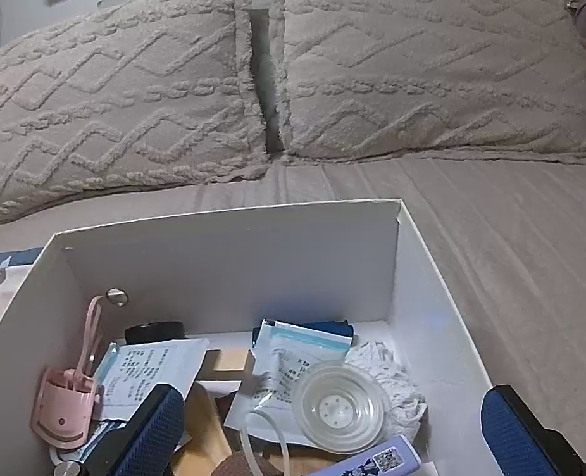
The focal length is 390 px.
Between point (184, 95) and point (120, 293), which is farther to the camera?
point (184, 95)

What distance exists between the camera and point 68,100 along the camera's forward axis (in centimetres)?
59.6

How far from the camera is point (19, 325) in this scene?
0.204 m

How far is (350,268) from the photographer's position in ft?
0.928

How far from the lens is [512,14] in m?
0.599

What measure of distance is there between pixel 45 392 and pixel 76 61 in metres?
0.616

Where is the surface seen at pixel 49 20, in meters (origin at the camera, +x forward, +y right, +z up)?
(0.892, -0.766, 0.687)

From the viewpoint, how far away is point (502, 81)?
0.595m

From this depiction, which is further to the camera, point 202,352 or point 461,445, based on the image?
point 202,352

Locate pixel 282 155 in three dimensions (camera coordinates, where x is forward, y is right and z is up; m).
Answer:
(0.682, -0.020, 0.146)

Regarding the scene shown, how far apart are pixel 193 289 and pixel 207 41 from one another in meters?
0.493

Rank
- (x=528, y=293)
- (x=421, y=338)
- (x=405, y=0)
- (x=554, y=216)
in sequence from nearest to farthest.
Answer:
(x=421, y=338) → (x=528, y=293) → (x=554, y=216) → (x=405, y=0)

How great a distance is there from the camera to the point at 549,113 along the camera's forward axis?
0.595 m

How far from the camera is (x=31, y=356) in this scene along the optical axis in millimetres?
209

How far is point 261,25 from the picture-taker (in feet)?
2.062

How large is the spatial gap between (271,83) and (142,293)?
19.15 inches

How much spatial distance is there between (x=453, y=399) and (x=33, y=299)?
0.267m

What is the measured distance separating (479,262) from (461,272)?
0.032m

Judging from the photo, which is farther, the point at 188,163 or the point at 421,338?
the point at 188,163

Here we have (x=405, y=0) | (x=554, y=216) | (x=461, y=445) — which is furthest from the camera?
(x=405, y=0)

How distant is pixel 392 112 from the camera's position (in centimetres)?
61.0

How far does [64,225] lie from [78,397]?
46.9 cm

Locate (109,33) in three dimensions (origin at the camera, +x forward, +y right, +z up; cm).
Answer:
(58.3, -33.8, 37.5)
